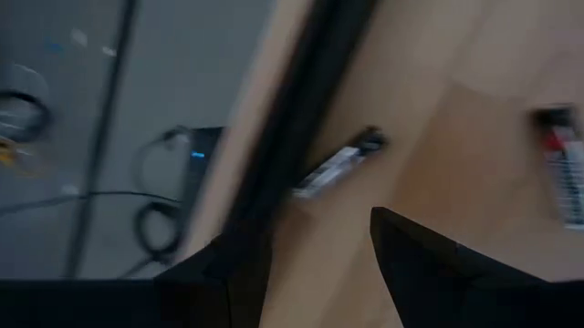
Tell me the distance between the camera and the surface at 525,238.
Answer: About 4.3 inches
Work out how far the surface at 237,290 is from the camera's viewpoint.
Answer: About 2.5 inches
Quick check: how far is the surface at 490,112 from the surface at 525,238?
Answer: About 1.9 inches
How far is the surface at 239,151 from me, looking through this camera?
Answer: About 5.0 inches
Is the surface at 273,46 nearer than 2.5 inches to the camera or not? Return a boolean.
Answer: False
What's the depth to the surface at 130,147?
Answer: About 41.2 inches
